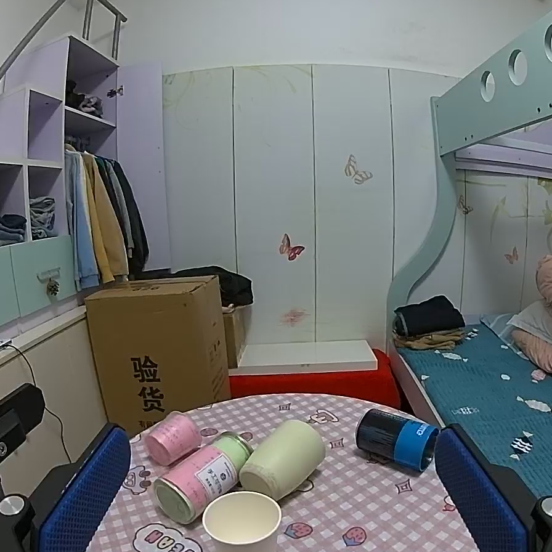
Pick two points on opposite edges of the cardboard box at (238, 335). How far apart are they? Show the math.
True size ≈ 23.8 cm
Edges: (236, 307), (241, 355)
Size in the image = sqrt((241 - 236)^2 + (355 - 307)^2) = 48 px
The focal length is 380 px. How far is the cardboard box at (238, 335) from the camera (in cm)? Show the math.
Distance from the camera = focal length * true size / size in the image = 380 * 23.8 / 48 = 188.4 cm
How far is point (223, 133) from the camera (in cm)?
176.3
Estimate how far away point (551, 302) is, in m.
1.367
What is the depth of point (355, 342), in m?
1.952
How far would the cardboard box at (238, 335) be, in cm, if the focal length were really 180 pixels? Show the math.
Distance from the camera = focal length * true size / size in the image = 180 * 23.8 / 48 = 89.2 cm
